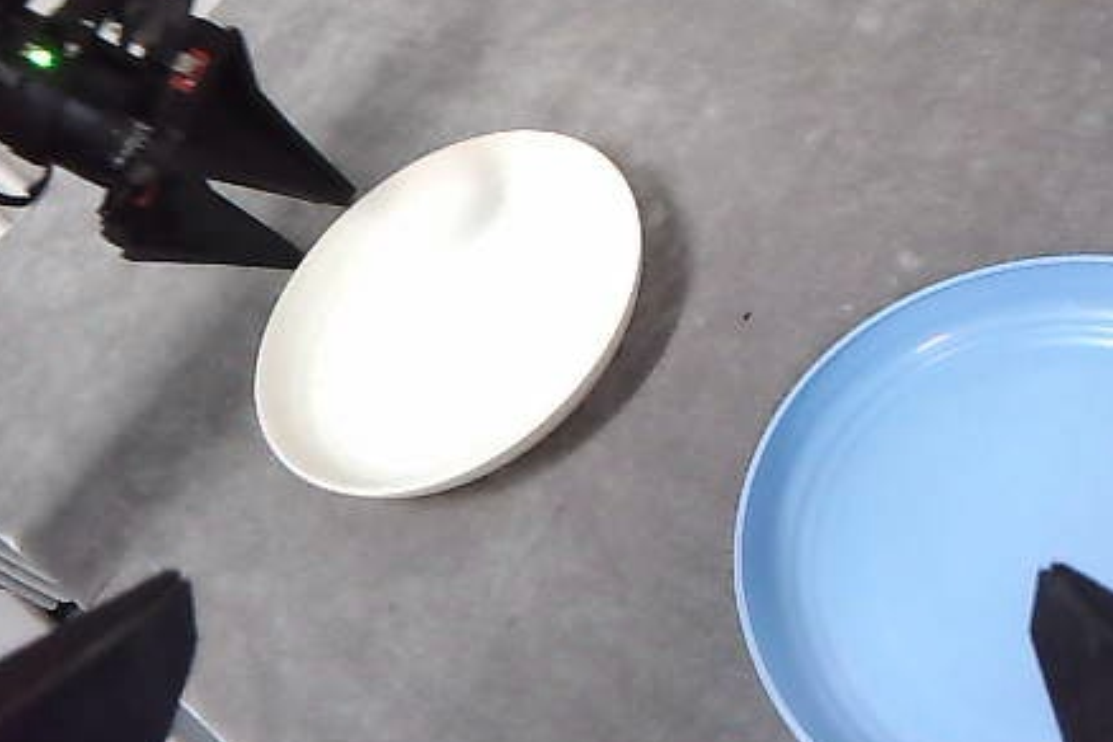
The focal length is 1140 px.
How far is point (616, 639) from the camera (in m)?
0.41
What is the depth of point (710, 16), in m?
0.59
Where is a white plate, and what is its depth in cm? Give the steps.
Location: (453, 313)
Edge pixels: (297, 472), (608, 161)
Apparent size = √((608 - 297)² + (472 - 161)²) = 440 px
Real size ≈ 19.3 cm
Distance from the camera = focal length · real size / apparent size = 1140 · 19.3 / 440 = 50.0 cm
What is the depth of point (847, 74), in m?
0.52
